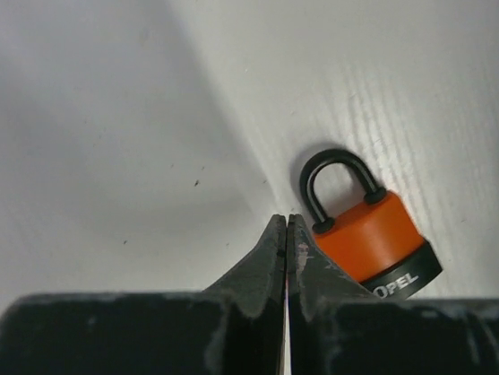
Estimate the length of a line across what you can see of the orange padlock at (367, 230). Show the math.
Real span ≈ 7.2 cm
Endpoints: (304, 167), (423, 286)
Apparent span = √((423 - 304)² + (286 - 167)²) = 168 px
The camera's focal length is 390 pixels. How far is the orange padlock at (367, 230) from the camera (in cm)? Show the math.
Depth = focal length × real span / apparent span = 390 × 7.2 / 168 = 16.7 cm
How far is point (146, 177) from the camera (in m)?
0.167
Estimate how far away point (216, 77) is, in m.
0.160
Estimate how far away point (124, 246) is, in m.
0.173
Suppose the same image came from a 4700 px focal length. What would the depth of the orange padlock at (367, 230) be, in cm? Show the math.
Depth = focal length × real span / apparent span = 4700 × 7.2 / 168 = 201.4 cm
